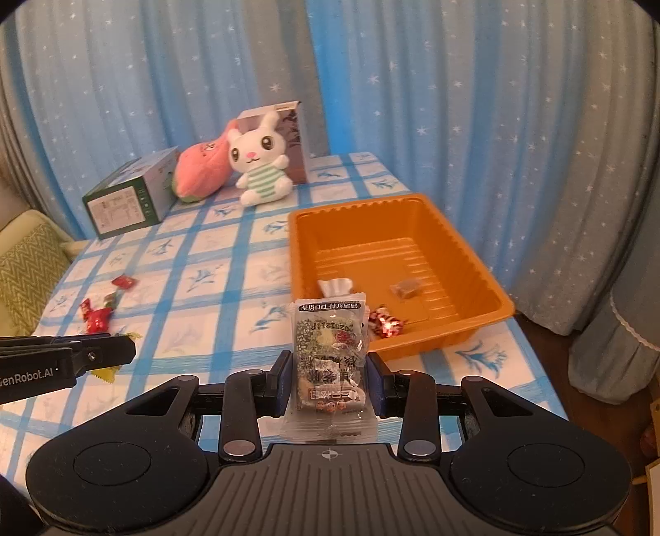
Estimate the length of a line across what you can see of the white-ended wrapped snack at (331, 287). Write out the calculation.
True span ≈ 4.2 cm
Edges: (320, 289), (353, 285)
Apparent span = √((353 − 320)² + (289 − 285)²) = 33 px
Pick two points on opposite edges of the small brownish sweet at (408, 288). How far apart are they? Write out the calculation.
True span ≈ 3.8 cm
Edges: (394, 293), (421, 284)
Apparent span = √((421 − 394)² + (293 − 284)²) = 28 px
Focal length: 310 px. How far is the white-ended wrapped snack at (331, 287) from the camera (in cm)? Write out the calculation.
Distance from the camera = focal length × true span / apparent span = 310 × 4.2 / 33 = 39.5 cm
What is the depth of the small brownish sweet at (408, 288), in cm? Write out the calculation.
Distance from the camera = focal length × true span / apparent span = 310 × 3.8 / 28 = 42.1 cm
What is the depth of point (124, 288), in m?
0.464
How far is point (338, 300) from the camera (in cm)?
16.0
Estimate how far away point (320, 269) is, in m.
0.446
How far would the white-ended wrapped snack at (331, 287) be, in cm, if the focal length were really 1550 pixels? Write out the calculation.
Distance from the camera = focal length × true span / apparent span = 1550 × 4.2 / 33 = 197.3 cm
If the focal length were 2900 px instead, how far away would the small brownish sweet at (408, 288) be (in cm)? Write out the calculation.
Distance from the camera = focal length × true span / apparent span = 2900 × 3.8 / 28 = 393.6 cm
